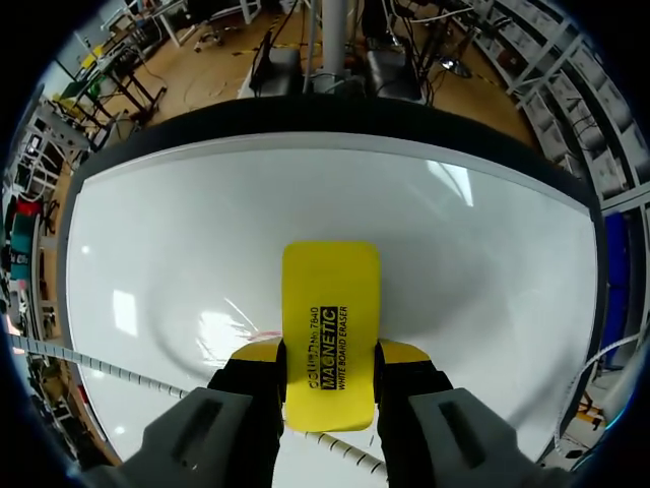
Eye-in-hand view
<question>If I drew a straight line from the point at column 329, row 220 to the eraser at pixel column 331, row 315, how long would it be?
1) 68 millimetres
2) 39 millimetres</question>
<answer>1)</answer>
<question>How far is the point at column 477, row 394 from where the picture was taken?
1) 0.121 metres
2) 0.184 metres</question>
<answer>1)</answer>
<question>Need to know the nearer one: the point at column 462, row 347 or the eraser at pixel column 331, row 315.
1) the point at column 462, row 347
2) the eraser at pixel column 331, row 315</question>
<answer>2)</answer>
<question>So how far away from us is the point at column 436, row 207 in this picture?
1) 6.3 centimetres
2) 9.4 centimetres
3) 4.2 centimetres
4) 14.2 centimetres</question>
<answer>4)</answer>
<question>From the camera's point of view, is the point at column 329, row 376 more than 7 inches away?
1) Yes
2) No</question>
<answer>2)</answer>
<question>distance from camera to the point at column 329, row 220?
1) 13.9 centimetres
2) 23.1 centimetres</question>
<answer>1)</answer>
